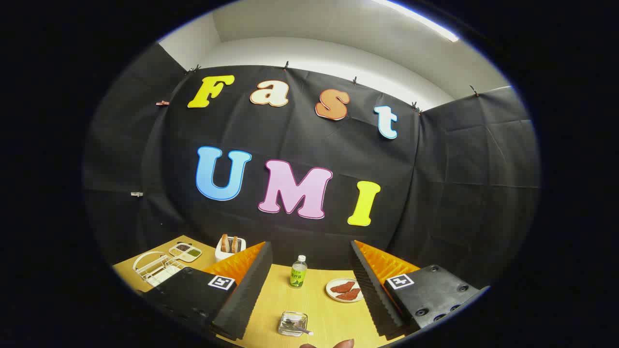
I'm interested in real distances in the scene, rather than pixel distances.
Euclidean the spot at column 337, row 201–the spot at column 272, row 216:
0.35m
camera depth of the spot at column 337, row 201:
0.84m
deeper of the spot at column 397, row 210 and the spot at column 272, row 225:
the spot at column 397, row 210
depth excess of the spot at column 379, row 78 over the spot at column 272, row 216:
0.14m
the spot at column 249, row 161 observed depth:
0.75m
